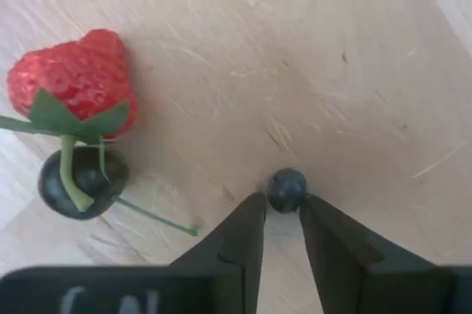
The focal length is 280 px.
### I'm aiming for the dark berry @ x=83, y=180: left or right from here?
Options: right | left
left

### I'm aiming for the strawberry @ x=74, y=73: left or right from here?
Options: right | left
left

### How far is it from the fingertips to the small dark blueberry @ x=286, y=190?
0.4in

